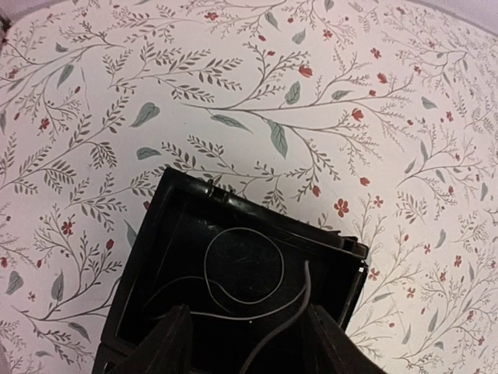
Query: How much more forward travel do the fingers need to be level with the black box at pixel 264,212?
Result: 2.8 inches
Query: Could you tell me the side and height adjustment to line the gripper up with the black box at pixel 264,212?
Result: 0.4 inches to the right, 0.2 inches up
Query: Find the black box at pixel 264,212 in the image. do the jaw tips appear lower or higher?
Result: lower
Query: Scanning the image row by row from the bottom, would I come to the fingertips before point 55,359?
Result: no
